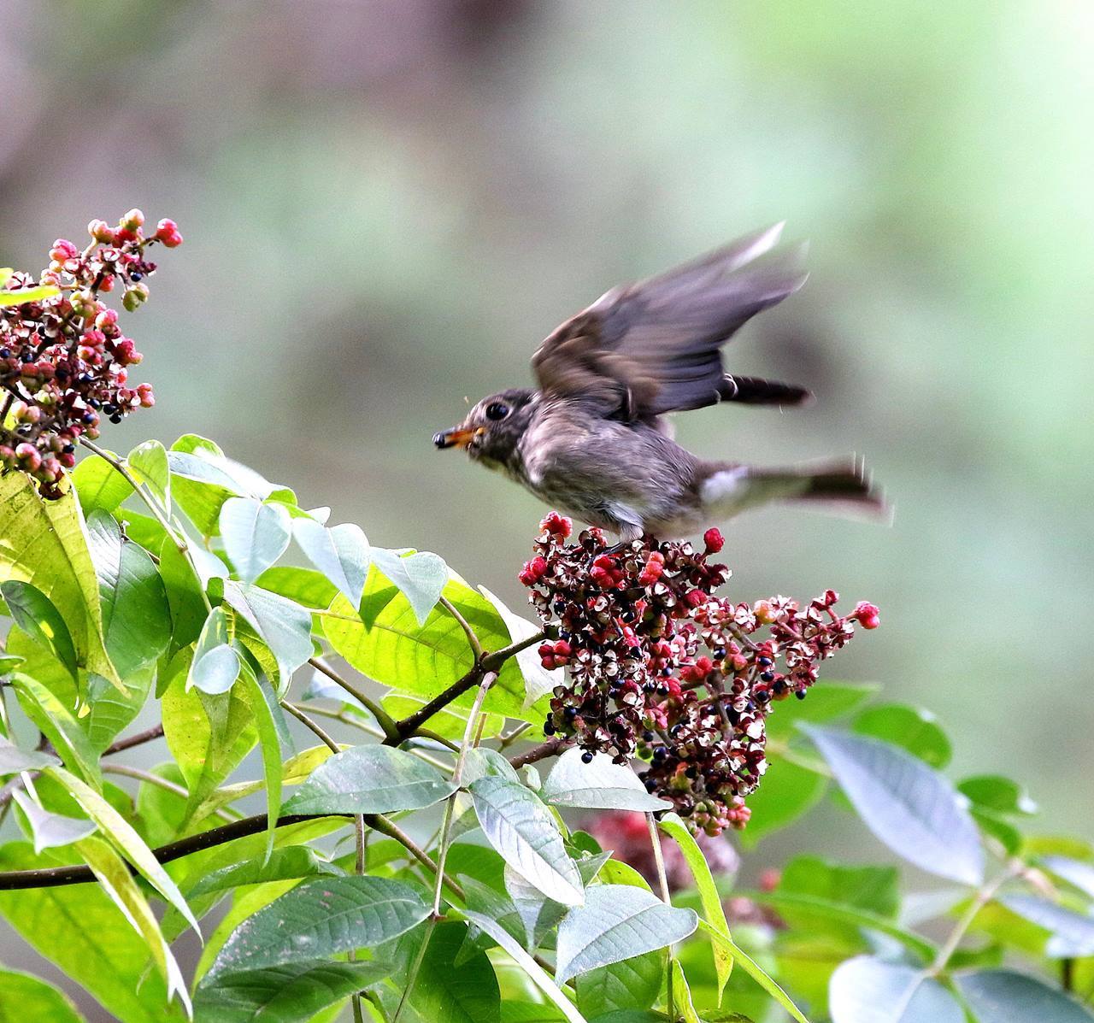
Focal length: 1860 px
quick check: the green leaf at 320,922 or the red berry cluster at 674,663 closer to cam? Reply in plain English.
I'd say the green leaf.
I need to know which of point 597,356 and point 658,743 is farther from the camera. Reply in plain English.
Probably point 597,356.
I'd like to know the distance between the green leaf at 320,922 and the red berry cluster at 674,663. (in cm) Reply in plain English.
I'd say 14 cm.
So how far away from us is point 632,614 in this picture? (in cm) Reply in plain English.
The camera is 54 cm from point 632,614.
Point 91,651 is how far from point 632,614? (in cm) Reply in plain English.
Roughly 15 cm.
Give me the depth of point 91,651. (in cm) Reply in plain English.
It's 49 cm away.
